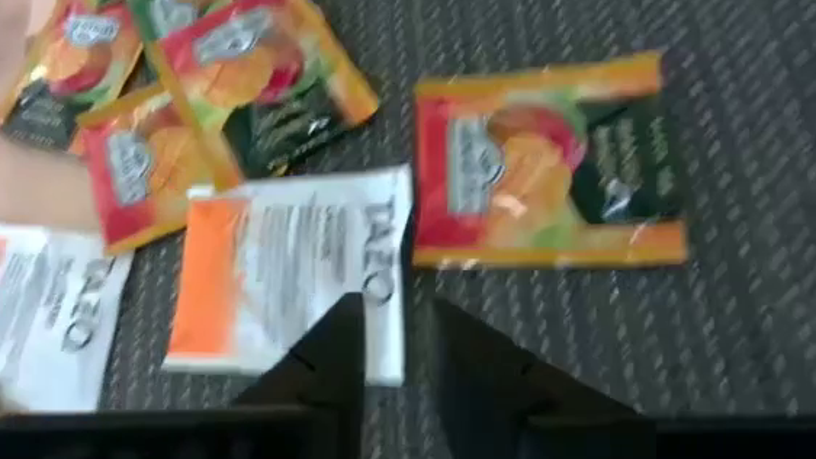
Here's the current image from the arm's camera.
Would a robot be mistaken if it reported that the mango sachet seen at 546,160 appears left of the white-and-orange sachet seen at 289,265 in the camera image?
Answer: yes
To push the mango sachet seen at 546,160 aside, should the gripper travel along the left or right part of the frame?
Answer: right
